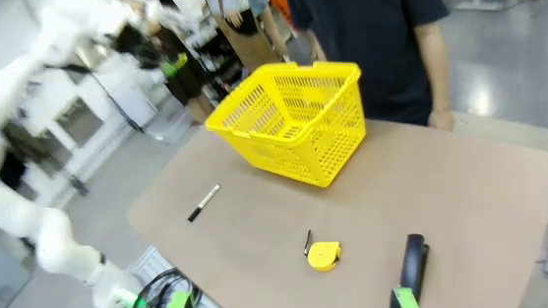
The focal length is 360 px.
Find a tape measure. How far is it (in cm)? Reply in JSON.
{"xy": [324, 255], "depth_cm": 67.0}
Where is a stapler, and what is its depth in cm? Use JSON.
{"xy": [414, 261], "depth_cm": 54.3}
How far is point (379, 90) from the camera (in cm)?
103.1
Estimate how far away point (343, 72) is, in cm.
77.0
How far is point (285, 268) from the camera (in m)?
0.721
